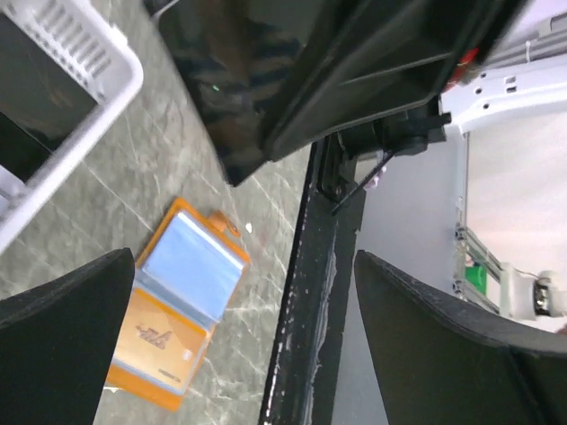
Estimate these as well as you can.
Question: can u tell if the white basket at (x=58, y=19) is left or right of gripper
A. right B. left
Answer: B. left

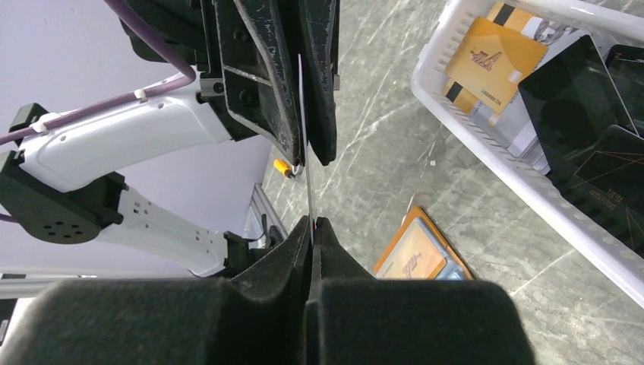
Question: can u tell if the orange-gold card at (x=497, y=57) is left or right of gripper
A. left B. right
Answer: B. right

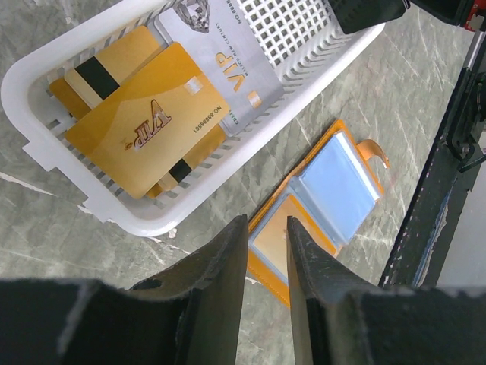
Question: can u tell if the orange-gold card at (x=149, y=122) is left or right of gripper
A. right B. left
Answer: B. left

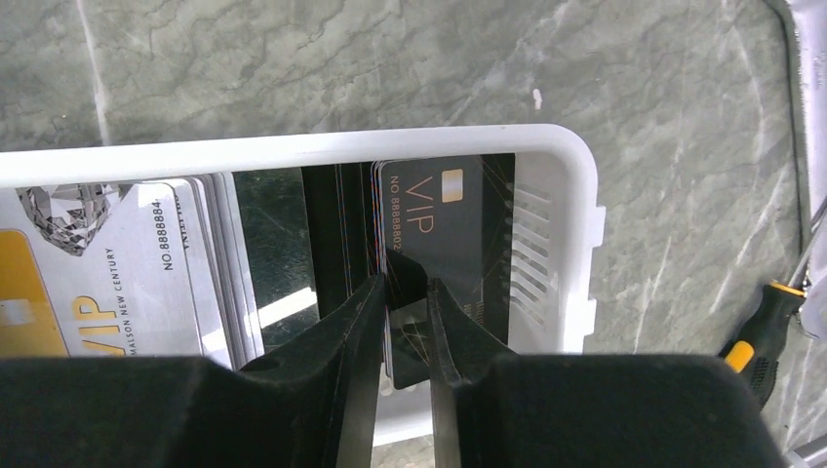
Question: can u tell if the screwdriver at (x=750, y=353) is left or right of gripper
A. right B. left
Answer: A. right

